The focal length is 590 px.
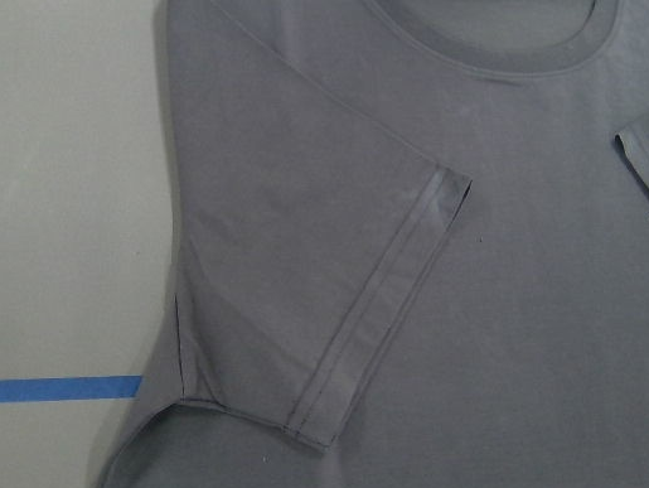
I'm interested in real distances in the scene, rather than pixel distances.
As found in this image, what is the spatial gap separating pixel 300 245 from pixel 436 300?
0.08 meters

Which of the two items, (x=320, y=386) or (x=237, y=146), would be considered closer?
(x=320, y=386)

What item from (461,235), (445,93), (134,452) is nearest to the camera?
(134,452)

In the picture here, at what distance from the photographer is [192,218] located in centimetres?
30.7

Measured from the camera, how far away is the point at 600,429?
314mm

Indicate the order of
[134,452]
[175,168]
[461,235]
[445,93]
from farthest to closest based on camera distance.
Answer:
[445,93] → [461,235] → [175,168] → [134,452]

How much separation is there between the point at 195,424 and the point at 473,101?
248 millimetres

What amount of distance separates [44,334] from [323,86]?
0.20 m

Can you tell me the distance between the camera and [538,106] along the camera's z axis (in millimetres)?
375

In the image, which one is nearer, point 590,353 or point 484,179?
point 590,353

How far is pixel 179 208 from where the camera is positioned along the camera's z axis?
0.31 m

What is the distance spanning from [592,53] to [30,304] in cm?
37.7

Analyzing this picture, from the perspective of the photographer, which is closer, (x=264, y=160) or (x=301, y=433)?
(x=301, y=433)

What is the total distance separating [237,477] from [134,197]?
149 mm

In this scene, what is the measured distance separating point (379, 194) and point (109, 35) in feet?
0.59

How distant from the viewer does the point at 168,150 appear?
0.32 meters

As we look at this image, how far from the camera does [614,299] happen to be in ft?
1.12

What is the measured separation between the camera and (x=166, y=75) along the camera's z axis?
13.01 inches

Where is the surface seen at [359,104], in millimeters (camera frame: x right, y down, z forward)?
(21, -83, 350)

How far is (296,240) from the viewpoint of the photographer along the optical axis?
0.32 metres

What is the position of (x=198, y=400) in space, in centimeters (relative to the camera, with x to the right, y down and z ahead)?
(-6.0, 7.5, 27.8)

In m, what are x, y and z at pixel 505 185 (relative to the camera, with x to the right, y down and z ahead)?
(0.107, -0.034, 0.352)

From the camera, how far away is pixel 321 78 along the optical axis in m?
0.35
